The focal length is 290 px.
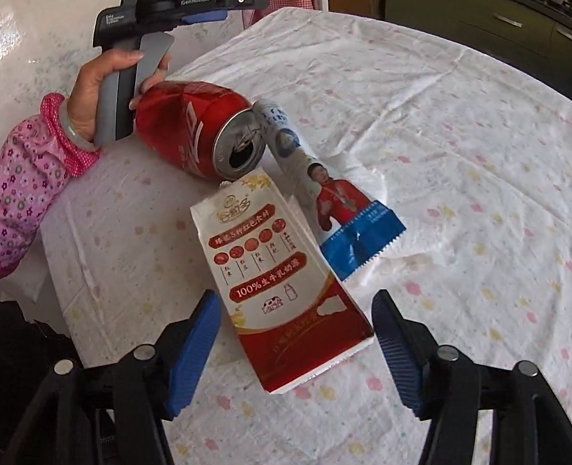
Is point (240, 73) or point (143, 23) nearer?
point (143, 23)

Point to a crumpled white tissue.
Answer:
(374,263)

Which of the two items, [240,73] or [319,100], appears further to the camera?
[240,73]

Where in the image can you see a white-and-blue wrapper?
(331, 201)

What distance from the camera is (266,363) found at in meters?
0.12

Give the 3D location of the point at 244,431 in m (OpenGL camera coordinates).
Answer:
(-0.024, -0.109, -0.133)

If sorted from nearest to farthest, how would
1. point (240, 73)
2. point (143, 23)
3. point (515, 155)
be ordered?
point (143, 23), point (515, 155), point (240, 73)

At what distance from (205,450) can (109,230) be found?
190 millimetres

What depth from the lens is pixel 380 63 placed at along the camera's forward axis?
0.32 meters

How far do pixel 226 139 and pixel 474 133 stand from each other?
23.5 centimetres

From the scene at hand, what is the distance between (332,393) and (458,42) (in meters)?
1.61

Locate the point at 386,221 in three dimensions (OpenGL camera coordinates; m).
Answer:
(0.048, 0.005, -0.134)

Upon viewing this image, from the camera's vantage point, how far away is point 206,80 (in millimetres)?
342

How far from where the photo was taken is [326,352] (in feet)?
0.38

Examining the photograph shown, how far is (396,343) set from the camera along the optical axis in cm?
9.0

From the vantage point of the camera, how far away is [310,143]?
9.67 inches

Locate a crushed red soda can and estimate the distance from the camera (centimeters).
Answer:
(193, 132), 18.9 centimeters

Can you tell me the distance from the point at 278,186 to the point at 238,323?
0.391 ft

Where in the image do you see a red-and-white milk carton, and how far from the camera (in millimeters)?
(279,287), 139 millimeters

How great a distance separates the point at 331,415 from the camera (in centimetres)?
13.3

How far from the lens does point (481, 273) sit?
0.533 feet
